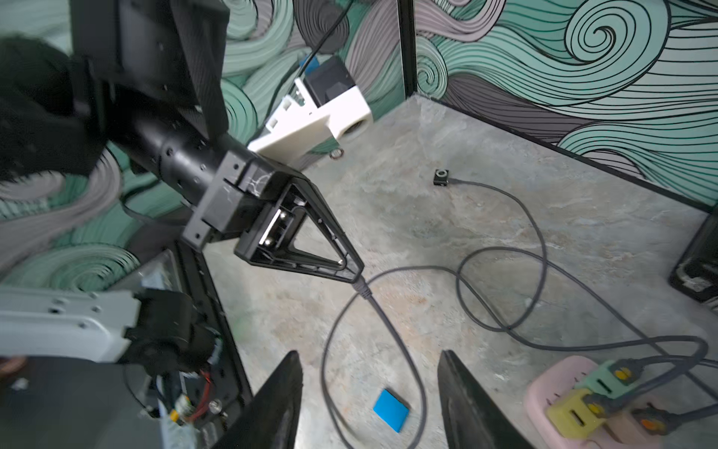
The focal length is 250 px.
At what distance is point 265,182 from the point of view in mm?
153

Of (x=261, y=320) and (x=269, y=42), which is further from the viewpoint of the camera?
(x=269, y=42)

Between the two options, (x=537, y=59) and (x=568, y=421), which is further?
(x=537, y=59)

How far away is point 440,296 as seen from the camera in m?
0.412

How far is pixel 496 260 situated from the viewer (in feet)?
1.412

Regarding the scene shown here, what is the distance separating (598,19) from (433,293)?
0.494 meters

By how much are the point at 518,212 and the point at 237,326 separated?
0.553 metres

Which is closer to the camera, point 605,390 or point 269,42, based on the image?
point 605,390

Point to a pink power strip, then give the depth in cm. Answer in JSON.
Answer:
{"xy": [545, 391], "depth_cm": 29.5}

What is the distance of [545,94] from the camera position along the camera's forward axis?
20.74 inches

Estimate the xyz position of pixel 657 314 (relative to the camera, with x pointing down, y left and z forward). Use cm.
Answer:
(11.9, -40.3, 34.6)

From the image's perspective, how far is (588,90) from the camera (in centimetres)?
46.9

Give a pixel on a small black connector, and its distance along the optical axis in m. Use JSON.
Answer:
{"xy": [440, 176], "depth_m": 0.550}

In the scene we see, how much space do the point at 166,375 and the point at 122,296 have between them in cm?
15.2

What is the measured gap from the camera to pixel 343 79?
17.4cm

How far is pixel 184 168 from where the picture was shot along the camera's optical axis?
0.558ft

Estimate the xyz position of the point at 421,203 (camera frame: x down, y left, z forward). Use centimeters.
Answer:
(-3.7, -11.9, 53.1)

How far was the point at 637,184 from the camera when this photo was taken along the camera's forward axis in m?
0.487

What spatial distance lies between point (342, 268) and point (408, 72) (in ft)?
2.416
